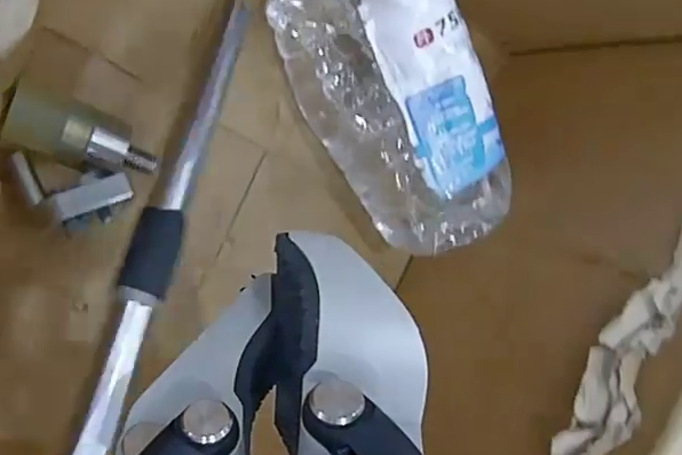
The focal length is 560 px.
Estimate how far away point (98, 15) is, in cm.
22.0
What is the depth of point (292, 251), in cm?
11.2
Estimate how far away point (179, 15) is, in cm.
23.1
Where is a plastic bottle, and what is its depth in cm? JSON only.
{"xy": [385, 72], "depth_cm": 22.5}
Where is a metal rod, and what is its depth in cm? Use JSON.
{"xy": [104, 413], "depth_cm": 24.7}
